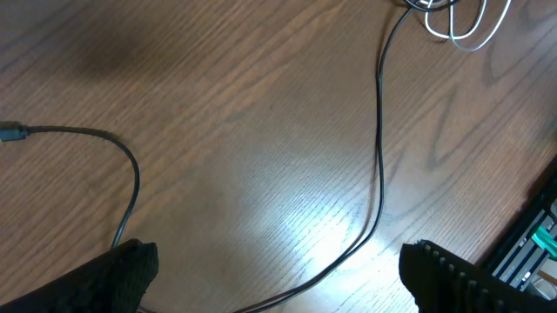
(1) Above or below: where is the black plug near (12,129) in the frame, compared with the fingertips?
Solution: above
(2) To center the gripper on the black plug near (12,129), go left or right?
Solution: left
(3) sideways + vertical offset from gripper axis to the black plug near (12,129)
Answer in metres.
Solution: left by 0.268 m; down by 0.027 m
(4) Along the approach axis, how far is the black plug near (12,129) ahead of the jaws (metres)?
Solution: 0.192 m
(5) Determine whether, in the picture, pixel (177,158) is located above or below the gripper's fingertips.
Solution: above
